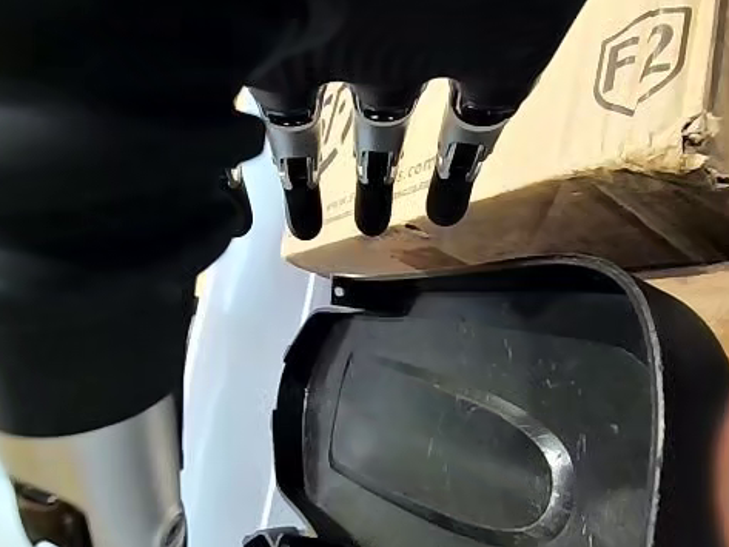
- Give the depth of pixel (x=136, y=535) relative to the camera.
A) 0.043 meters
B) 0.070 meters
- B) 0.070 meters
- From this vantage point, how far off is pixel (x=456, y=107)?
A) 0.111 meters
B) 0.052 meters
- A) 0.111 meters
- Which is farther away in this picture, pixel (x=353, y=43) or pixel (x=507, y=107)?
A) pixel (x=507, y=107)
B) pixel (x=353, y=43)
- A) pixel (x=507, y=107)
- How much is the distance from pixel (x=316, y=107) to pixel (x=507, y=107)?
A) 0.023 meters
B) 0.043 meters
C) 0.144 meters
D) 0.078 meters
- B) 0.043 meters
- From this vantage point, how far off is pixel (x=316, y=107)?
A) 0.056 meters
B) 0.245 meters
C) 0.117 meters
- C) 0.117 meters
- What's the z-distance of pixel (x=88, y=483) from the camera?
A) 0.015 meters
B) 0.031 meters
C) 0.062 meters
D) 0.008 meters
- C) 0.062 meters
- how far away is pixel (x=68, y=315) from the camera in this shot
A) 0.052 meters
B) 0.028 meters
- A) 0.052 meters
